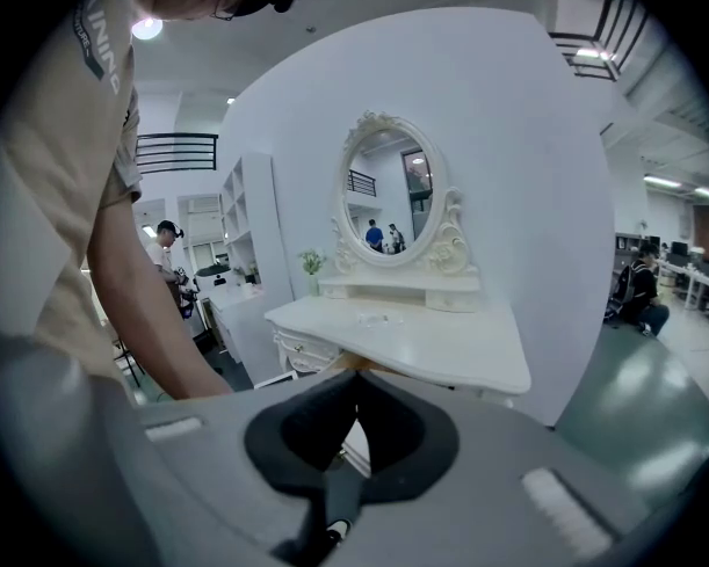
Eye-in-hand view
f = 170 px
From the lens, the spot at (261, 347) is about 131.8 cm away.
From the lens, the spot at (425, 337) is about 43.8 cm away.
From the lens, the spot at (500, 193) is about 47.8 cm away.
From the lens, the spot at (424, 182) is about 62.8 cm away.
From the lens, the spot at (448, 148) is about 53.5 cm away.
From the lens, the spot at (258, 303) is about 130.2 cm away.
